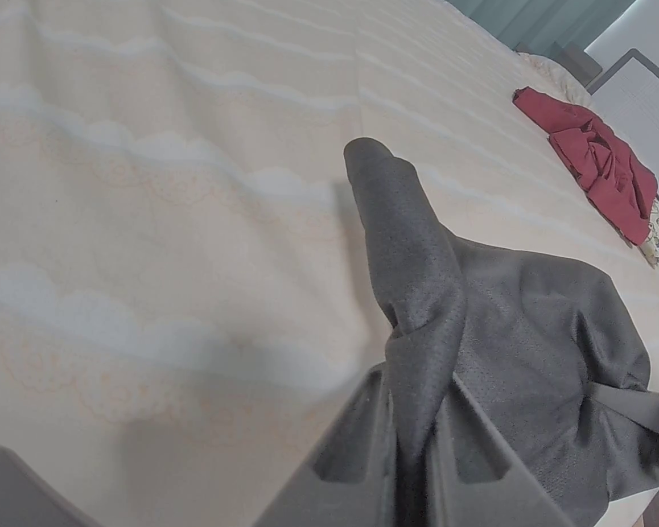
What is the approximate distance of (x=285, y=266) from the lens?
13.4cm

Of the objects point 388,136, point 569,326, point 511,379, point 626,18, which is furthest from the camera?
point 626,18

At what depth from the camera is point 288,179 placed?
15.5 cm

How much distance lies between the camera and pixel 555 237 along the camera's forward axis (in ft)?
0.803

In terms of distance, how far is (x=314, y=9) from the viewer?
277 mm

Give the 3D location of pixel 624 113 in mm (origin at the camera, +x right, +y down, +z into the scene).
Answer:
(1308, -657, 783)

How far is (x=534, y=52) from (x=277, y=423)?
6.687ft

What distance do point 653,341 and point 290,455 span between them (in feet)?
1.542

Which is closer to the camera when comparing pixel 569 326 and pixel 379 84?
pixel 569 326

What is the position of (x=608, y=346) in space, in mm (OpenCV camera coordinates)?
(172, 63, 134)

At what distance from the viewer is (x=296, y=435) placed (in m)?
0.104

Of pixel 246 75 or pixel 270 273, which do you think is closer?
pixel 270 273

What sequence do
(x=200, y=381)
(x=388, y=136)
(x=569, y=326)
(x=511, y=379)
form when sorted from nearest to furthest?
1. (x=200, y=381)
2. (x=511, y=379)
3. (x=569, y=326)
4. (x=388, y=136)

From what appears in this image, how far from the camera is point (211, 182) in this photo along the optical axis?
13.8 centimetres

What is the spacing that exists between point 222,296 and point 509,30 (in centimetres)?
184.3

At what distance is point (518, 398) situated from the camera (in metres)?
0.119

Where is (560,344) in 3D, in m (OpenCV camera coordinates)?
(0.135, 0.055, 0.143)

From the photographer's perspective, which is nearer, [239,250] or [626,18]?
[239,250]

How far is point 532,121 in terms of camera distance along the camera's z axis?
0.419 m

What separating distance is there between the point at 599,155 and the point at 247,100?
557 millimetres

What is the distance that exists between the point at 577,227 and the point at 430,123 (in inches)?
9.26

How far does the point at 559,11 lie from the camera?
88.3 centimetres

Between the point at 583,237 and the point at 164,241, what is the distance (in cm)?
40.8
